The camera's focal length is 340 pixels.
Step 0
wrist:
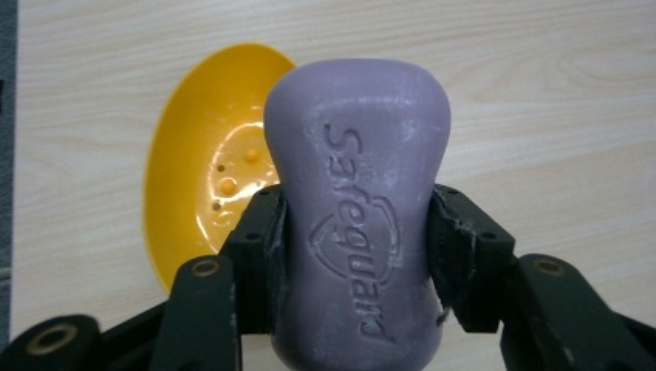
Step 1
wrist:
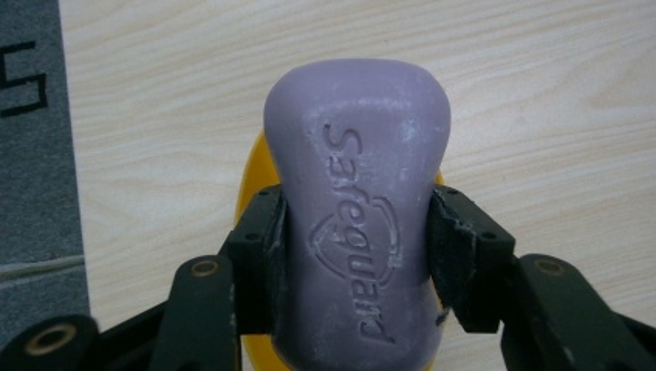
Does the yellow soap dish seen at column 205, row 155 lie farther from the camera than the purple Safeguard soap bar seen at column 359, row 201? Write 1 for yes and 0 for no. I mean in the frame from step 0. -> 1
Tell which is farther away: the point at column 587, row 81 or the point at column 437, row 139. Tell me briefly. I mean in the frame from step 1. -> I think the point at column 587, row 81.
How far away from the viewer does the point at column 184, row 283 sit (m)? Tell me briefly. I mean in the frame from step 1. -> Looks like 0.063 metres.
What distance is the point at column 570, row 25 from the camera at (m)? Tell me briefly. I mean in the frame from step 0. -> It's 0.261 metres away.
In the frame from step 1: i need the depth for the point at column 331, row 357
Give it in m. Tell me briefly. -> Estimated at 0.076 metres.
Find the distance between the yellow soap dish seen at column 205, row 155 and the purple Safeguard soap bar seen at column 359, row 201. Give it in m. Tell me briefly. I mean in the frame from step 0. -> The distance is about 0.120 metres.
